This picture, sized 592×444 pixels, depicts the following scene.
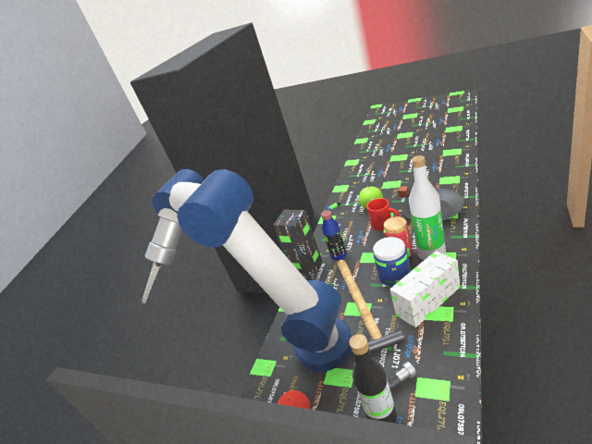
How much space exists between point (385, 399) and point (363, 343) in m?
0.14

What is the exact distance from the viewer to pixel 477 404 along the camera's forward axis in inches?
31.09

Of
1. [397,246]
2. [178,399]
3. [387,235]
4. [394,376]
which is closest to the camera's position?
[178,399]

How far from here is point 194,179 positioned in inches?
45.34

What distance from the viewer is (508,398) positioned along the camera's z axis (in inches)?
58.27

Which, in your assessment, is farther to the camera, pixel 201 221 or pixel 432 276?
pixel 432 276

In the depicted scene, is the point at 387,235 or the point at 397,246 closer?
the point at 397,246

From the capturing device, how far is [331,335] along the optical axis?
0.94m

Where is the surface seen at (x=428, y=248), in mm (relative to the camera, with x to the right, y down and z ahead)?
(357, 71, 1110)

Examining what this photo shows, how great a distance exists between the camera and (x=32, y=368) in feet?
7.80

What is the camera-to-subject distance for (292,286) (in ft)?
2.85

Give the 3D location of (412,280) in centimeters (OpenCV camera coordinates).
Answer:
(27.3, 13.8, 97.2)

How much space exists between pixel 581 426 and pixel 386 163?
1108 millimetres

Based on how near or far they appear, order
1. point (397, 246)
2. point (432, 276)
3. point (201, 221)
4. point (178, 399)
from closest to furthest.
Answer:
point (178, 399)
point (201, 221)
point (432, 276)
point (397, 246)

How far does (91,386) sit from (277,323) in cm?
62.8

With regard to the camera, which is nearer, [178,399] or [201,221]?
[178,399]

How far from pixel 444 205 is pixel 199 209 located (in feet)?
2.80

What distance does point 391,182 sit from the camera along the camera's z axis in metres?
1.52

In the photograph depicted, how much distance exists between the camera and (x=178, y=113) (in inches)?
68.75

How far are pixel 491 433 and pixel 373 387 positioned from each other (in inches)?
37.72

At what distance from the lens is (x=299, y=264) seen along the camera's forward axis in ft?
3.93

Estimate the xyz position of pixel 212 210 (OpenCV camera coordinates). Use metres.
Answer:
(-0.152, -0.021, 0.751)

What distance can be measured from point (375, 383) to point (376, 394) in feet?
0.09
